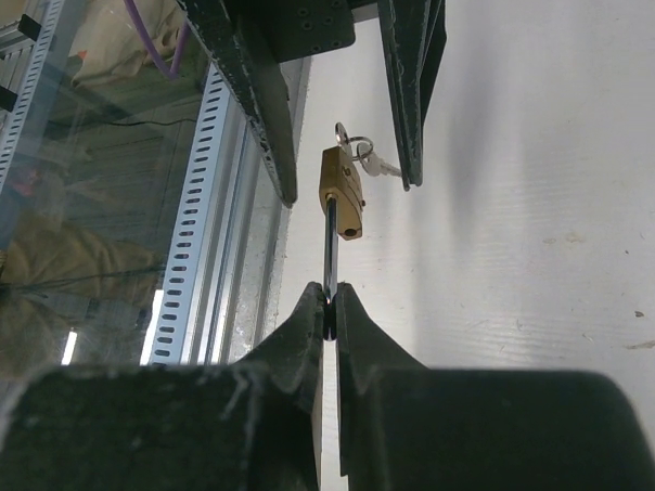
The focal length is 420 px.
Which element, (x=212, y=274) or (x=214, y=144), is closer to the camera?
(x=212, y=274)

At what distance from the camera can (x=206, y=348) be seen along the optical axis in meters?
0.347

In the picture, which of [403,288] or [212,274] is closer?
[403,288]

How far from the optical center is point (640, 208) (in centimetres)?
23.8

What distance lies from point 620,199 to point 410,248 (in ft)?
0.422

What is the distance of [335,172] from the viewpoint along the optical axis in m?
0.164

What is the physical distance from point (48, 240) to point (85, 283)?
0.105 metres

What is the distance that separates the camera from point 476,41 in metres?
0.314

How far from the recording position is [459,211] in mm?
284

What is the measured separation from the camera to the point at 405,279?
28.7 cm

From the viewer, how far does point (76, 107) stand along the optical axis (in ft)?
1.914

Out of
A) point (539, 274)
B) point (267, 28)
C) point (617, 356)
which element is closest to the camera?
point (267, 28)

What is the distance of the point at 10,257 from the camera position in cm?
51.9

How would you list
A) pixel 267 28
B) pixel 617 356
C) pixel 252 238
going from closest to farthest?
pixel 267 28 < pixel 617 356 < pixel 252 238

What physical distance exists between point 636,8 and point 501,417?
347mm

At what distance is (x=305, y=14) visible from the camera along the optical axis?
0.589 ft

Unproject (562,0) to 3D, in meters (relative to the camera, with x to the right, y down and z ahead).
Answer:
(0.167, -0.174, 0.293)

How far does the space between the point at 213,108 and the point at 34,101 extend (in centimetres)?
35.9

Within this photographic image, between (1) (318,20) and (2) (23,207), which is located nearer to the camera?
(1) (318,20)

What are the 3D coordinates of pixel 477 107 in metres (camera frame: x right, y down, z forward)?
(0.108, -0.099, 0.299)

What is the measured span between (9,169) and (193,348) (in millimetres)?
439

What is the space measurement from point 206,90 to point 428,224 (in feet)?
0.940

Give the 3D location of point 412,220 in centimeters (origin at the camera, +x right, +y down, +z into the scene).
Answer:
(6.0, -1.8, 29.7)
